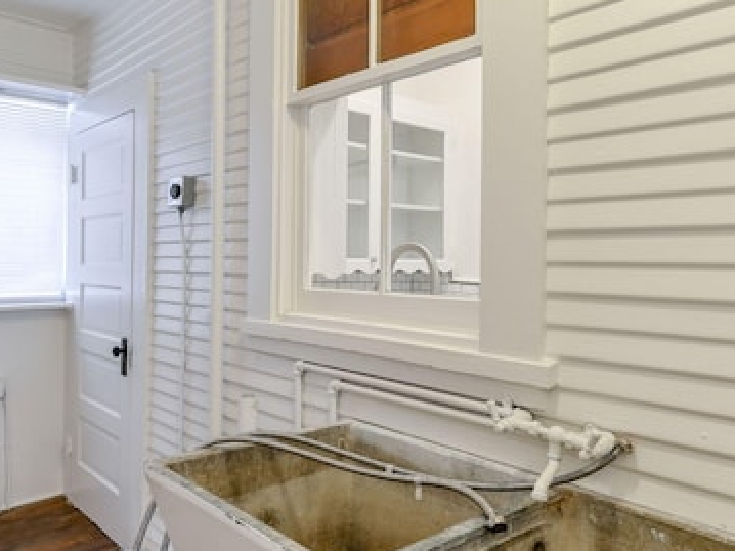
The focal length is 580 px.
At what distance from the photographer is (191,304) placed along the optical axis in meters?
2.24

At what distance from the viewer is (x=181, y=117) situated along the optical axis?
7.51 feet

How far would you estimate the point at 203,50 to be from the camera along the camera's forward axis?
2182 millimetres

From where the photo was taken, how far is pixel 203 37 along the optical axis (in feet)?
7.18

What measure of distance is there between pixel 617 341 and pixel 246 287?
124 centimetres

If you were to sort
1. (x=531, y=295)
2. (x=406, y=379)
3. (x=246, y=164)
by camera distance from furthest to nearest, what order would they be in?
1. (x=246, y=164)
2. (x=406, y=379)
3. (x=531, y=295)

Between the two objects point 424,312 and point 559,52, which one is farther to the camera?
point 424,312

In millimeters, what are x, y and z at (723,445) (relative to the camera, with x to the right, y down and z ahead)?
(583, 279, 1019)

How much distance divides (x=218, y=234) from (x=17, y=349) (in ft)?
5.62

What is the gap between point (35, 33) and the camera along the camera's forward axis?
2964mm

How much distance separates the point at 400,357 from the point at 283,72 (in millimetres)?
1017

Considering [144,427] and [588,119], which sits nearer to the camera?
[588,119]

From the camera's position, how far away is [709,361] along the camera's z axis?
3.38 ft

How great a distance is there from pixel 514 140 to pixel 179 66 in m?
1.64

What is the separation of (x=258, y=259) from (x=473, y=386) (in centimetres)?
88

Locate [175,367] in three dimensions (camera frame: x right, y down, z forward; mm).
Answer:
(-803, 378, 2330)

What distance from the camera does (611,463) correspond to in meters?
1.14

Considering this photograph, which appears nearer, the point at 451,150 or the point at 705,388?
the point at 705,388

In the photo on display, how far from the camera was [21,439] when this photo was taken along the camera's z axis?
3001mm

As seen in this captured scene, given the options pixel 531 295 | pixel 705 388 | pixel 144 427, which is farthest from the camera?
pixel 144 427

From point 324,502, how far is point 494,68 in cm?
109

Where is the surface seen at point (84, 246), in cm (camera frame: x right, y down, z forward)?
(-152, -16, 295)

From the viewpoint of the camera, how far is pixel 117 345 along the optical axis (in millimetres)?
2613
